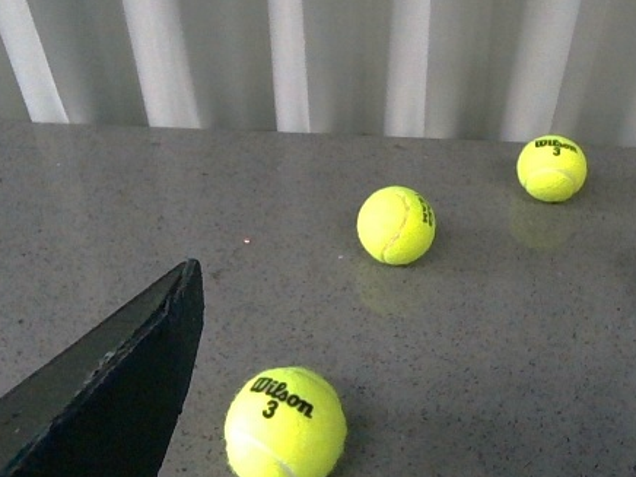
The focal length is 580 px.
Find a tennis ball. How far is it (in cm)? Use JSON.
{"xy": [285, 420], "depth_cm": 30.9}
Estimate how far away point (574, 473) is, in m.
0.354
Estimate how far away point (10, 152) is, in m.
0.638
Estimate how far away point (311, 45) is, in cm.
64.5
